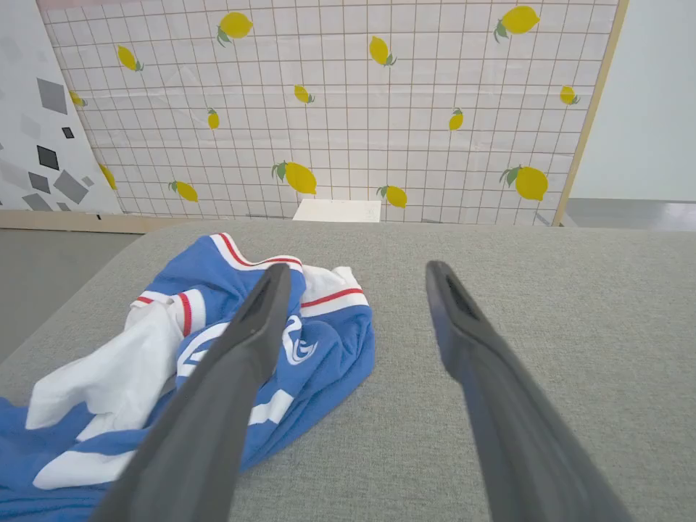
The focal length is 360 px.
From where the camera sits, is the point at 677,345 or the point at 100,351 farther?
the point at 677,345

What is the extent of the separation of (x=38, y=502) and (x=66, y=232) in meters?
1.291

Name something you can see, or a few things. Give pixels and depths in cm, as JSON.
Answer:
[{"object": "garment", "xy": [317, 347], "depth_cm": 22.6}]

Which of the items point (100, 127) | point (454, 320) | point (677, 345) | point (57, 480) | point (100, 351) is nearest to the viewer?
point (454, 320)

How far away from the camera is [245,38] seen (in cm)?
74.8

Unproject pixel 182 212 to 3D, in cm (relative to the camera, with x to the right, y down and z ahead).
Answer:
(-49.9, -14.7, 105.0)

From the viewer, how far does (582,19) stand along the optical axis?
670mm

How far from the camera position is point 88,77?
0.828 m

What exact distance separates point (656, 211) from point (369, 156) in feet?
3.058

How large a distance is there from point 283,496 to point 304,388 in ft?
0.187

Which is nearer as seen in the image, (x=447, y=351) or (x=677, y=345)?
(x=447, y=351)

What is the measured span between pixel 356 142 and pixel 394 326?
67.6 cm

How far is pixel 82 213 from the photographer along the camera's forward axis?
1.097 meters

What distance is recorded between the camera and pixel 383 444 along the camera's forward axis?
0.215 m

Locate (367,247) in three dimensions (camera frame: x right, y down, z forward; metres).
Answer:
(0.021, -0.016, 0.394)

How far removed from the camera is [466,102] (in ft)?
2.580

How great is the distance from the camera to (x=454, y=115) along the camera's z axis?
804 millimetres

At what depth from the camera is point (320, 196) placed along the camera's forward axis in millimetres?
970
